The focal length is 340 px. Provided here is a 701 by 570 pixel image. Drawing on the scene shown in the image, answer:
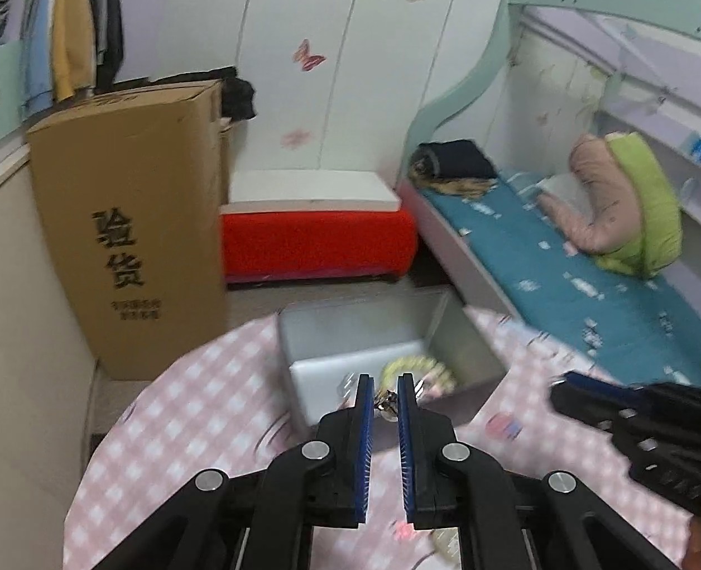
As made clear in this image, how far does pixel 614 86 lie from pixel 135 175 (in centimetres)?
229.7

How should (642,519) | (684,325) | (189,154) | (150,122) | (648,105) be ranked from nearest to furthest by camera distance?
(642,519), (150,122), (189,154), (684,325), (648,105)

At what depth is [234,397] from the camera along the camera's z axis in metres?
0.249

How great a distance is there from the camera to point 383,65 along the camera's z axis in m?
1.216

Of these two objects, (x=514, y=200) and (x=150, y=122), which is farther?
(x=514, y=200)

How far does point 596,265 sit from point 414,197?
83.1 centimetres

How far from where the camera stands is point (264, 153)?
1.362 m

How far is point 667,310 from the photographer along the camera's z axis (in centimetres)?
99.1

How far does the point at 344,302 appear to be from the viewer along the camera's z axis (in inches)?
9.88

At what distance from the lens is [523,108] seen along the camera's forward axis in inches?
56.23

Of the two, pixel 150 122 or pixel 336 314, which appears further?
pixel 150 122

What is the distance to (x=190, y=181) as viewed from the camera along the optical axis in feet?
2.143

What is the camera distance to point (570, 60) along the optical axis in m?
1.249

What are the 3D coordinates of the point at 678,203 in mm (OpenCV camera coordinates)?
(1460, -399, 996)

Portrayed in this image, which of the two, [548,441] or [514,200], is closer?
[548,441]

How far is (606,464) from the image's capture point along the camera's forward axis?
221 millimetres

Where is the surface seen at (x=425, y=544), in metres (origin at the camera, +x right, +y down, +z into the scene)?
(0.044, 0.170, 0.176)

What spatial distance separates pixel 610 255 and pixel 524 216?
1.390 feet

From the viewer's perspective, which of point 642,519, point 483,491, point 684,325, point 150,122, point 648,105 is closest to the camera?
point 483,491

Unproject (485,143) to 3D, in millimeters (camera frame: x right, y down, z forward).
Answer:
(660, -718, 1535)

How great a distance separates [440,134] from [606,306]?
104.1cm

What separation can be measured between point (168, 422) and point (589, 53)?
2176 mm

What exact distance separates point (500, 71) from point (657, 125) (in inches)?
36.19
